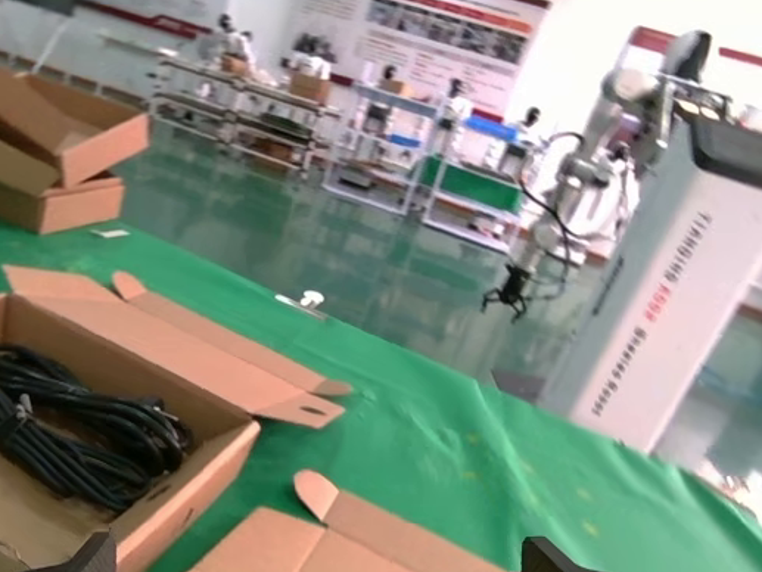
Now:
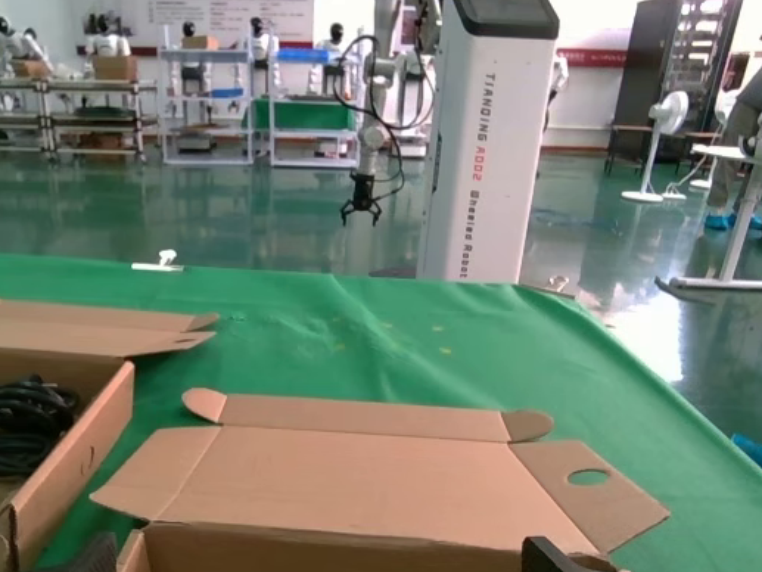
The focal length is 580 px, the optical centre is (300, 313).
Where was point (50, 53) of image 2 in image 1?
[258, 58]
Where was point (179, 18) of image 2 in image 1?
[383, 59]
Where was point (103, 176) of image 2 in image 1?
[262, 180]
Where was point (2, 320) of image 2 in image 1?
[142, 314]
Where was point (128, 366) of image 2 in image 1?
[254, 427]
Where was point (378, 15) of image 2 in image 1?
[594, 116]
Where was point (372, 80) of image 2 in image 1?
[565, 179]
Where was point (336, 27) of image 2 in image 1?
[534, 111]
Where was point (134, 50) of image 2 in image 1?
[332, 77]
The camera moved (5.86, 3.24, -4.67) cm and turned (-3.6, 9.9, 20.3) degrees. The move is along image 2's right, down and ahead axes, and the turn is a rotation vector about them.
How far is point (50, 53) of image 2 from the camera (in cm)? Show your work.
Match in image 1: (258, 58)
Lens distortion: small
With the camera's turn undone = (258, 58) rotated by (3.6, -9.9, -20.3) degrees = (54, 53)
Disparity in x = 54 − 50 = 4 px, too small to triangulate
Depth by eye ≈ 530.3 cm
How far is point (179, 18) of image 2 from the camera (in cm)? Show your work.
Match in image 1: (383, 59)
Lens distortion: small
With the camera's turn undone = (383, 59) rotated by (3.6, -9.9, -20.3) degrees = (182, 18)
Disparity in x = 182 − 179 = 3 px, too small to triangulate
Depth by eye ≈ 517.7 cm
